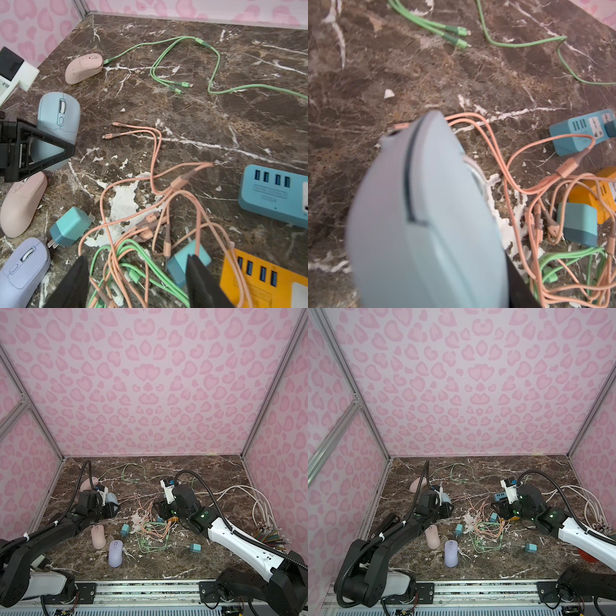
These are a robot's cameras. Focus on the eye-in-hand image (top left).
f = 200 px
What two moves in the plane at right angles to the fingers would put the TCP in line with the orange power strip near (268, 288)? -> 13.3 centimeters right and 13.3 centimeters down, then it's aligned.
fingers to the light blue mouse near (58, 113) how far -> About 20.4 centimeters.
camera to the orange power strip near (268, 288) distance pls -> 19.9 centimeters, roughly.
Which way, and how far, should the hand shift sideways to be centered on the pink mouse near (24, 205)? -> Just about 19.0 centimeters left.
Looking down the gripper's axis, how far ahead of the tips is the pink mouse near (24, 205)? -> Looks like 18.5 centimeters.
